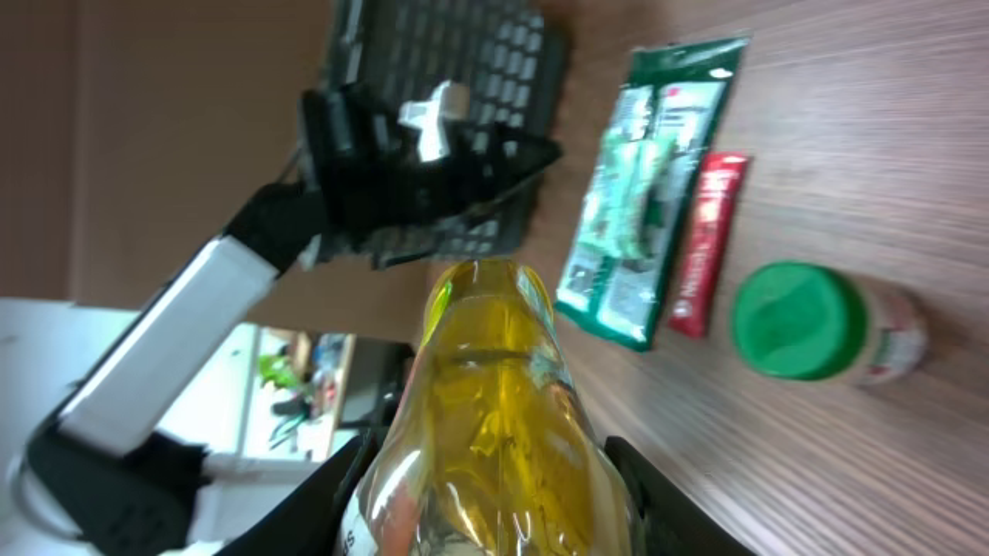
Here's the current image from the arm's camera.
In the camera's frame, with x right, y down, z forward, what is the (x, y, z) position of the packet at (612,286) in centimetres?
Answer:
(12.3, 1.0, 50.3)
